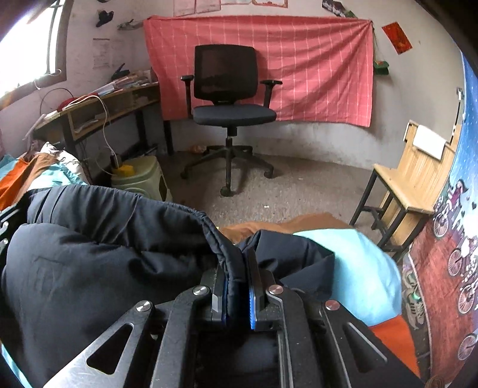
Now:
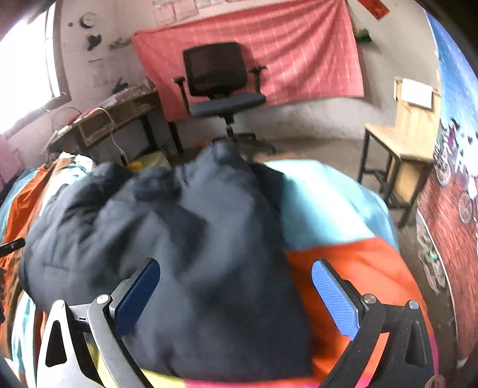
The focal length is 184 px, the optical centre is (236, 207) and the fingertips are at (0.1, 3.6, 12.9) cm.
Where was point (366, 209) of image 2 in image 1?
[393, 285]
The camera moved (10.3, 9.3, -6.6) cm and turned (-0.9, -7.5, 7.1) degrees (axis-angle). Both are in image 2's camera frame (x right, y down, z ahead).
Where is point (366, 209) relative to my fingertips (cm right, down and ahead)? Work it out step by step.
In image 1: (393, 285)
Lens distortion: too large to triangulate
Depth ≈ 23.6 cm
Right of the camera ≈ 20.4 cm
Down from the camera ≈ 0.3 cm
Offset = (right, down, depth) − fingertips = (20.4, 0.3, 23.6) − (0.1, 3.6, 12.9) = (20.3, -3.3, 10.7) cm
Is that point where the fingertips would close? no
